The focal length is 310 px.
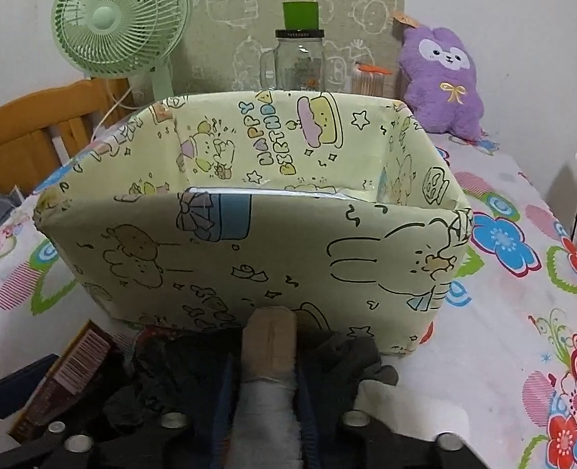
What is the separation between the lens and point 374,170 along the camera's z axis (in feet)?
0.788

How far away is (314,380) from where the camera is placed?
0.095 metres

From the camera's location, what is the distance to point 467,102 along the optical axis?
39.9 cm

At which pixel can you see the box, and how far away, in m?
(255, 258), 0.121 m

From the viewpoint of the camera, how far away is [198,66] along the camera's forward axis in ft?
1.802

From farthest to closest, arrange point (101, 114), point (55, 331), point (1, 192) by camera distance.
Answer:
1. point (1, 192)
2. point (101, 114)
3. point (55, 331)

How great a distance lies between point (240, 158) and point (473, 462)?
0.804 ft

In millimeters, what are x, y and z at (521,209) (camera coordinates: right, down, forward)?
(266, -40, 284)

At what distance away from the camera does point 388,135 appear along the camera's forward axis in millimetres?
221

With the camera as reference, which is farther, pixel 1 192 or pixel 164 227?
pixel 1 192

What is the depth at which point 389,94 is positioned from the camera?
542mm

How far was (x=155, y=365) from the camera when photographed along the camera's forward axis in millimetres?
116

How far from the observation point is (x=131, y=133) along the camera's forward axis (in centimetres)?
19.1

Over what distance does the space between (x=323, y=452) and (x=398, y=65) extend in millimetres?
561

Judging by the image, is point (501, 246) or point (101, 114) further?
point (101, 114)

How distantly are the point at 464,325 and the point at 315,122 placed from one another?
177 mm

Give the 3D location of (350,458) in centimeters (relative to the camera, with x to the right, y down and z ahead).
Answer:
(1.7, 5.5, 6.2)

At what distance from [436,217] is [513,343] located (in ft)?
0.459

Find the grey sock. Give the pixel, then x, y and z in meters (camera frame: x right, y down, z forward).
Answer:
(264, 441), at (-0.007, 0.067, 0.086)
